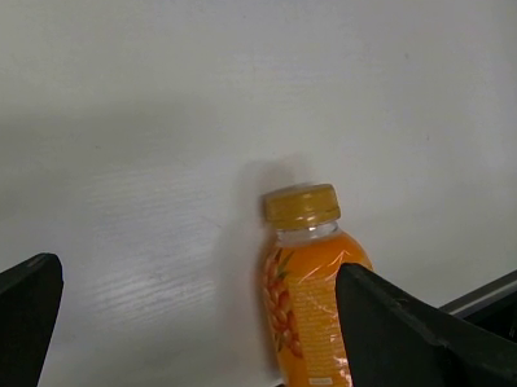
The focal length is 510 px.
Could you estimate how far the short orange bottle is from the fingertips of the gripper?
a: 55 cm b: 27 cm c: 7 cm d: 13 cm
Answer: d
